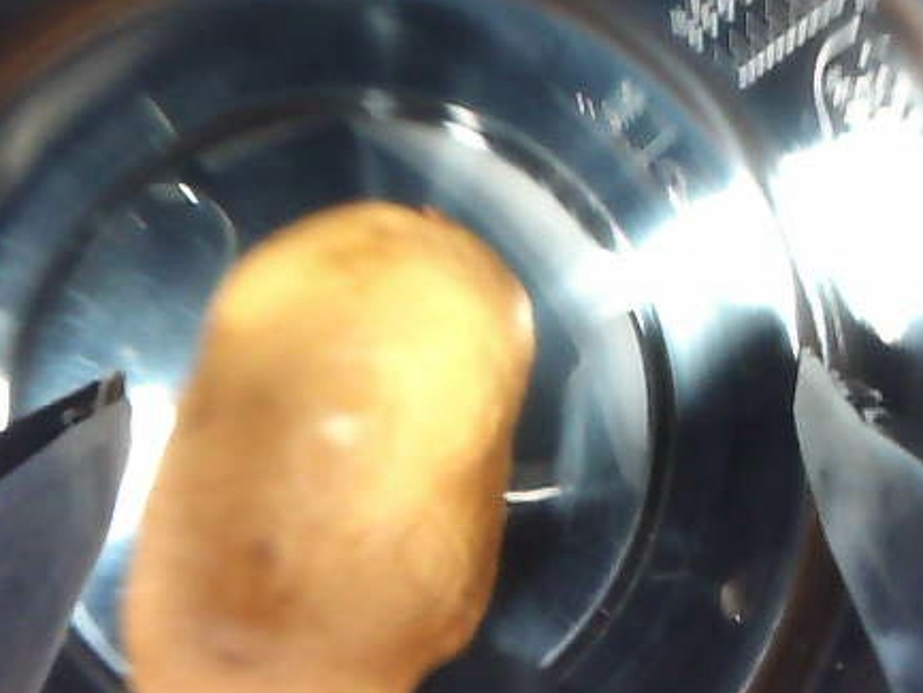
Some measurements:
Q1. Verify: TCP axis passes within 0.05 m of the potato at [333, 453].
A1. yes

